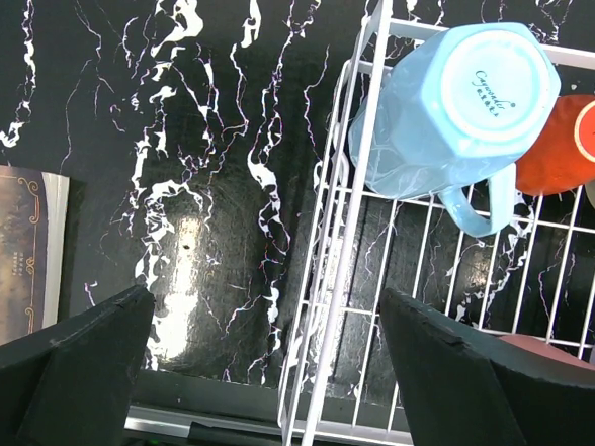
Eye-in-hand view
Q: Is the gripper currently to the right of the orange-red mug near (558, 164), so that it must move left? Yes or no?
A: no
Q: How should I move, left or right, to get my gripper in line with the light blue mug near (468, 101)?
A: right
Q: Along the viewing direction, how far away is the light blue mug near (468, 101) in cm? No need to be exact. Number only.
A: 17
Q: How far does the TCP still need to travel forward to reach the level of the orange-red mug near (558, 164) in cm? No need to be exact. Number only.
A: 11
